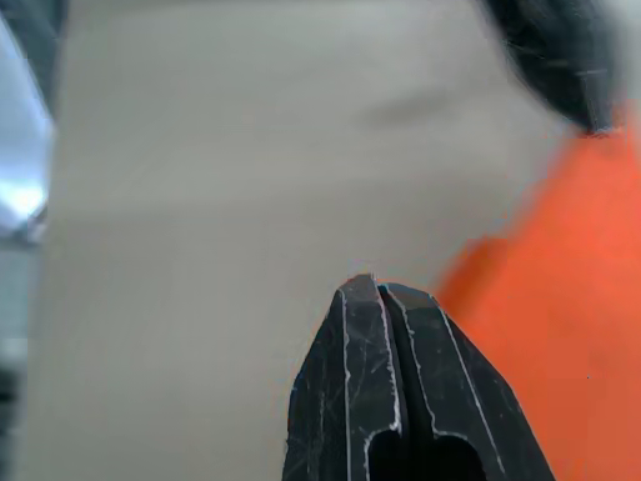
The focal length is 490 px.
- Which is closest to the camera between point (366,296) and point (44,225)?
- point (366,296)
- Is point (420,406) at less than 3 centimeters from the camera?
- no
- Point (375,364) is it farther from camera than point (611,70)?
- no
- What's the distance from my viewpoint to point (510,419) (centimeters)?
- 6.0 centimeters
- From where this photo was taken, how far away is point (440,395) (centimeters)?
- 6.2 centimeters
